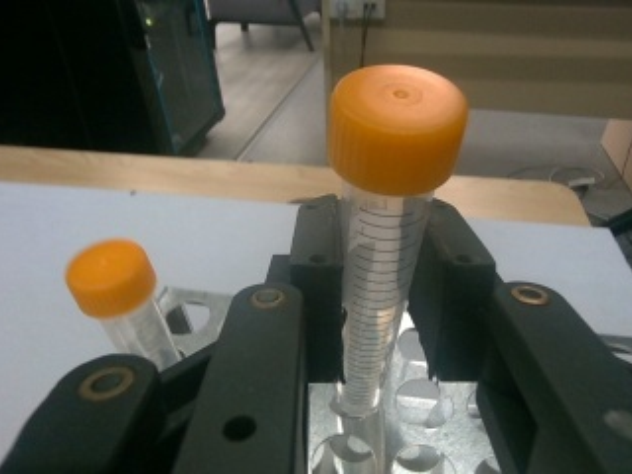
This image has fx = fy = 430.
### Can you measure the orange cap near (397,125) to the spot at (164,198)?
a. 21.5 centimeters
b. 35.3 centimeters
b. 35.3 centimeters

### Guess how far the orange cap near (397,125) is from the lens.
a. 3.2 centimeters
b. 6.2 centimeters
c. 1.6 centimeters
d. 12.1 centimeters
b. 6.2 centimeters

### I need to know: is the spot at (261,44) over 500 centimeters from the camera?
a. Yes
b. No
b. No

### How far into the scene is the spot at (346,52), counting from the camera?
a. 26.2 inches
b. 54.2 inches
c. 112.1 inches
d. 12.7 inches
b. 54.2 inches

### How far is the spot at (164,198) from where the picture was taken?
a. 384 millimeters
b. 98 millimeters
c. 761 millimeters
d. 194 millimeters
a. 384 millimeters

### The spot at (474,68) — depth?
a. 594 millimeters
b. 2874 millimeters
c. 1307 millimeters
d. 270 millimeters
c. 1307 millimeters

